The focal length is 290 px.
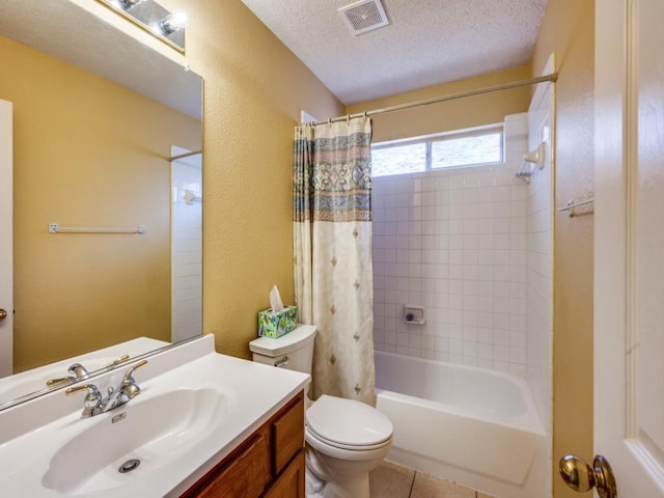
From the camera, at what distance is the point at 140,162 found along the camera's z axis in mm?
1071

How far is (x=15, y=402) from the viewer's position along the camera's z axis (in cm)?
76

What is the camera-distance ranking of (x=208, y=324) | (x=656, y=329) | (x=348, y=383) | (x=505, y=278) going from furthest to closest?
(x=505, y=278)
(x=348, y=383)
(x=208, y=324)
(x=656, y=329)

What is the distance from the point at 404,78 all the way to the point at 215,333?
7.20 feet

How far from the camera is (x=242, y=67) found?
151cm

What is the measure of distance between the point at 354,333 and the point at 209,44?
168 cm

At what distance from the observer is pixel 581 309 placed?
103 centimetres

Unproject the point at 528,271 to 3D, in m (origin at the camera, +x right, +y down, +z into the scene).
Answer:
(1.38, 0.16, 2.03)

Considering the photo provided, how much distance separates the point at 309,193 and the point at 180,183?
852 mm

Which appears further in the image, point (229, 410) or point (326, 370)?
point (326, 370)

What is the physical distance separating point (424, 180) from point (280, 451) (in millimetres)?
2129

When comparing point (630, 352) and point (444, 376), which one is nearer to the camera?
point (630, 352)

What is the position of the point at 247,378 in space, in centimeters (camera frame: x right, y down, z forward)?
(-31, 47, 105)

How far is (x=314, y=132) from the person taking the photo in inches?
74.7

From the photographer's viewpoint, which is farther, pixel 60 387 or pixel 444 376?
pixel 444 376

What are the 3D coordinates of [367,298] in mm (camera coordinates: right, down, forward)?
(220, 302, 1780)

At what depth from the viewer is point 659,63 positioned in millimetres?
354

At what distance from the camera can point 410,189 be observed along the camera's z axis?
2451 millimetres

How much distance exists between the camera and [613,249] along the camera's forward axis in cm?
46

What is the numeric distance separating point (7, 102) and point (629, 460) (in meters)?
1.49

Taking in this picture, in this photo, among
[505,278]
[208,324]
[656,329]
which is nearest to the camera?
[656,329]

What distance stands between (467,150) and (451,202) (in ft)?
1.42

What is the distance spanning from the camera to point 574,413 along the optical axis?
3.54 feet
